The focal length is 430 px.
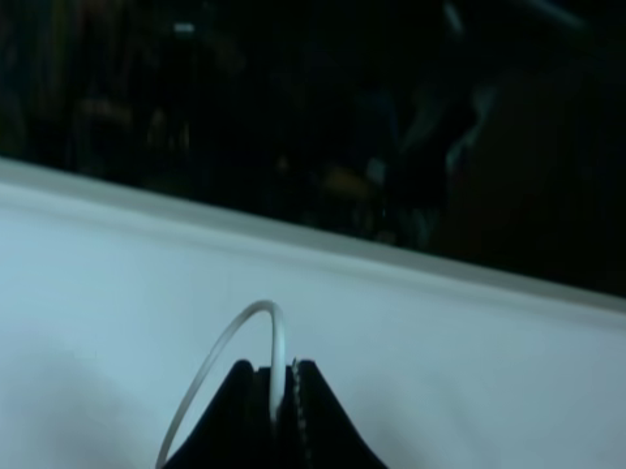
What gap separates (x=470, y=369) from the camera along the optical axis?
570 millimetres

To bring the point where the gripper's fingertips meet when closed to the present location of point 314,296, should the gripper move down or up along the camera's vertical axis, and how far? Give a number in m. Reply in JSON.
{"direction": "down", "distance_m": 0.033}

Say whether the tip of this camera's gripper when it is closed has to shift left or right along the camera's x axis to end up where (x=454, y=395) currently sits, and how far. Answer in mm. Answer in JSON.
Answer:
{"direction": "right", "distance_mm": 197}

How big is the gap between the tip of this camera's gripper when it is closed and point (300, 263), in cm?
34.9

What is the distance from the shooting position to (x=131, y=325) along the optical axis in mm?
408

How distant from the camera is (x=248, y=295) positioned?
0.434 m

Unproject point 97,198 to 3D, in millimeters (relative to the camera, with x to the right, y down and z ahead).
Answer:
(-201, -33, 378)

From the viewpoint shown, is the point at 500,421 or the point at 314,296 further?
the point at 500,421

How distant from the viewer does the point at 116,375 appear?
42.4 centimetres

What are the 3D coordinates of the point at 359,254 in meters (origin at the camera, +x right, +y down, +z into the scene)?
(0.051, 0.023, 0.488)

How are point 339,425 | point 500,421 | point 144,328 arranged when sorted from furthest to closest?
1. point 500,421
2. point 144,328
3. point 339,425

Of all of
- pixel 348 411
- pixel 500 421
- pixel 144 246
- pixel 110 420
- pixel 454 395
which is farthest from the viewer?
pixel 500 421

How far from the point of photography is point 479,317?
54.0cm

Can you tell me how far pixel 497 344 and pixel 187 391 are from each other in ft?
1.288

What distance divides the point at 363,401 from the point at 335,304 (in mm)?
154

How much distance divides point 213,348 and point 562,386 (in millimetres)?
513

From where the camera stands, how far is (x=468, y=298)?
1.734ft

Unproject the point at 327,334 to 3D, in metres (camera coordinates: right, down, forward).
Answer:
(0.016, 0.113, 0.482)

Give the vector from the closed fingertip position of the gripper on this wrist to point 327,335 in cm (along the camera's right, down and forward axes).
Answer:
(2.5, 8.0, 38.8)

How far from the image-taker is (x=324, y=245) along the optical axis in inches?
18.75

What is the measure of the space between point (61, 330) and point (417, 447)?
0.487 meters

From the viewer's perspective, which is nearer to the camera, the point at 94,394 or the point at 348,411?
the point at 94,394

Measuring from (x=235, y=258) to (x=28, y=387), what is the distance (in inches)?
9.76

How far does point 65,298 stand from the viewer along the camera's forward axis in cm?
37.9

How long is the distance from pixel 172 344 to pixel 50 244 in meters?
0.156

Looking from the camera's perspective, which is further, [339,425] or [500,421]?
[500,421]

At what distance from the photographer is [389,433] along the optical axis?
0.573 metres
